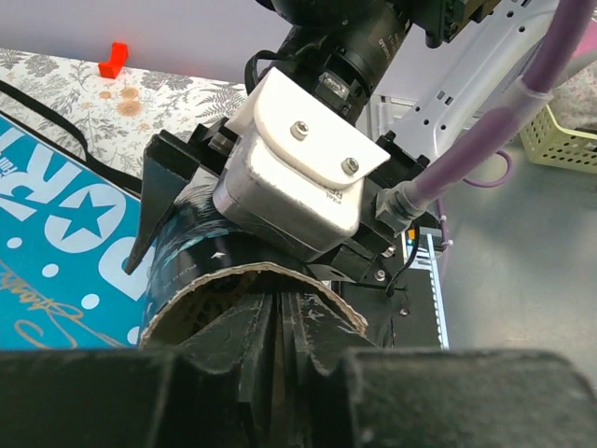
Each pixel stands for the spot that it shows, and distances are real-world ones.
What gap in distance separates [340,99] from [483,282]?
442 mm

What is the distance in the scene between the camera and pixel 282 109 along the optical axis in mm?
120

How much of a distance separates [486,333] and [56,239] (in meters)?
0.543

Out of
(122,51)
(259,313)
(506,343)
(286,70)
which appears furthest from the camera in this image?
(122,51)

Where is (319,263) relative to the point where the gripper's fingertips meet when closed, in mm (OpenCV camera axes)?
(17, -1, 45)

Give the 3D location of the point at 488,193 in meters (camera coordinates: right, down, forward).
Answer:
(0.302, -0.048, 0.649)

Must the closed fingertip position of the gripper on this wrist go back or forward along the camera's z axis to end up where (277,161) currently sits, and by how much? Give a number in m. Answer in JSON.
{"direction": "back", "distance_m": 0.034}

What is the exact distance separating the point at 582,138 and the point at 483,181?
6.61 inches

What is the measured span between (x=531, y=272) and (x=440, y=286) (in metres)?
0.144

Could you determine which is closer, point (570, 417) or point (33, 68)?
point (570, 417)

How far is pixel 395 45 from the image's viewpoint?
0.213 metres

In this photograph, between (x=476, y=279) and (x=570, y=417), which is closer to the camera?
(x=570, y=417)

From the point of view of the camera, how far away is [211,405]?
4.9 centimetres

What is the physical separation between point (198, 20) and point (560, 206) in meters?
0.672

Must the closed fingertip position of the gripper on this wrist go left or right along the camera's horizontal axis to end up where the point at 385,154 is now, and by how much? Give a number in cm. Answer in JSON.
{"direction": "right", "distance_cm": 3.8}

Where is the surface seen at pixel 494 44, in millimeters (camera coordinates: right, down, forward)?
(190, -174, 393)

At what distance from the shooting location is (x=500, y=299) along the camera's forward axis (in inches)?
20.97

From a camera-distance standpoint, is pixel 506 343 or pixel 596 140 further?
pixel 596 140

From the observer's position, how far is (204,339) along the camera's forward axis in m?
0.083

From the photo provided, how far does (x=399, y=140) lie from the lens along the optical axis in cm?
44.9

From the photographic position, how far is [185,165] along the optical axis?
0.532 feet

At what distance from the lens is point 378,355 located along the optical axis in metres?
0.035

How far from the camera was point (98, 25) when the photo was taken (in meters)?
0.690

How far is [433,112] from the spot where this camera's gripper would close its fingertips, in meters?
0.343

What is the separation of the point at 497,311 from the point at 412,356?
554 millimetres

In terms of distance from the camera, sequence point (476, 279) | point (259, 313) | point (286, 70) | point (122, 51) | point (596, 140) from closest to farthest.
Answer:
point (259, 313), point (286, 70), point (476, 279), point (596, 140), point (122, 51)

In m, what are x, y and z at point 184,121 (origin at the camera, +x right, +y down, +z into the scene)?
(-0.188, -0.167, 0.652)
